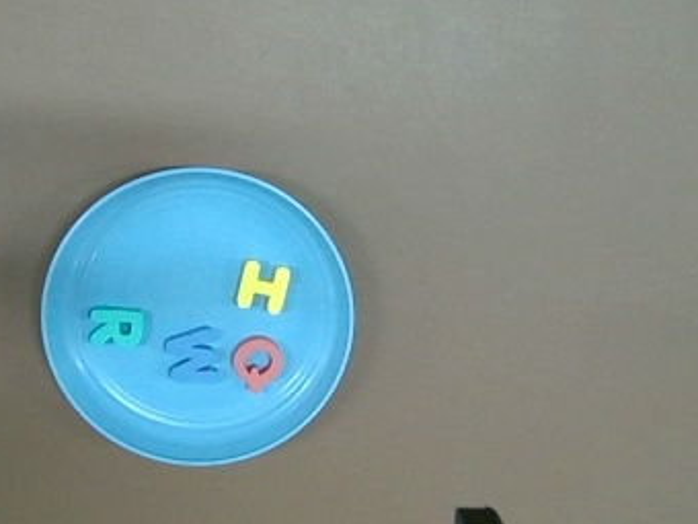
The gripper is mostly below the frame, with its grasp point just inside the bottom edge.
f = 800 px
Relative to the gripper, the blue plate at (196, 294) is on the left.
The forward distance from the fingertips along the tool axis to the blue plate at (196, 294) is 355 millimeters.
